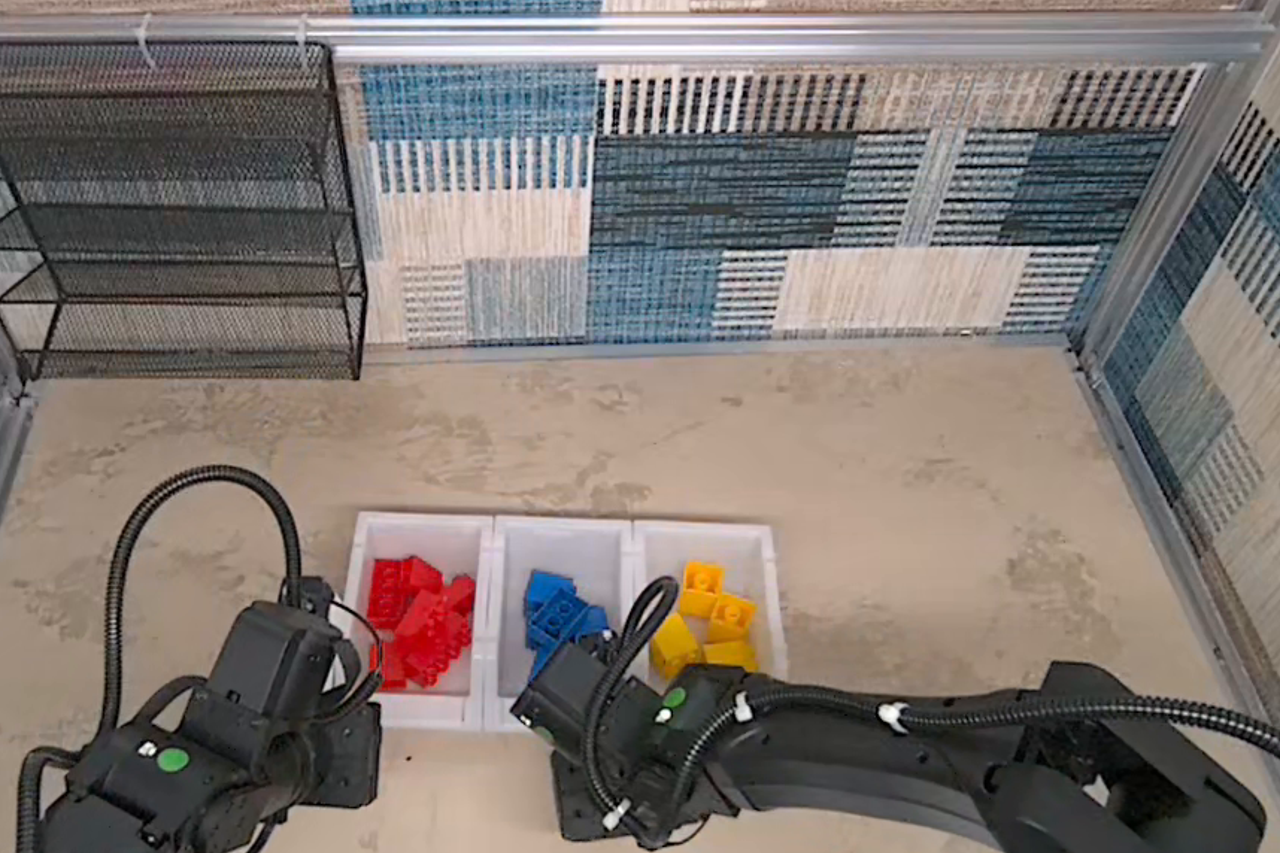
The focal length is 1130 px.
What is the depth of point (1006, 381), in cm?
120.9
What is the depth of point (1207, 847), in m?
0.49
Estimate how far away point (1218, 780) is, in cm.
50.2
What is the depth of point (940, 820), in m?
0.54
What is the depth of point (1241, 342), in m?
1.03
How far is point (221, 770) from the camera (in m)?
0.58
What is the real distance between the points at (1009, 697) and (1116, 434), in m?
0.81
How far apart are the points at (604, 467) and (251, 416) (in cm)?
37.2
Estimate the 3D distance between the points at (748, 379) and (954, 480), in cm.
23.1
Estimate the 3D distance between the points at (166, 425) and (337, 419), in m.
0.18
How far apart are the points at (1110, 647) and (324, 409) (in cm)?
78.1
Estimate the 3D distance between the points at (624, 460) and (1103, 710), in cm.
67.0
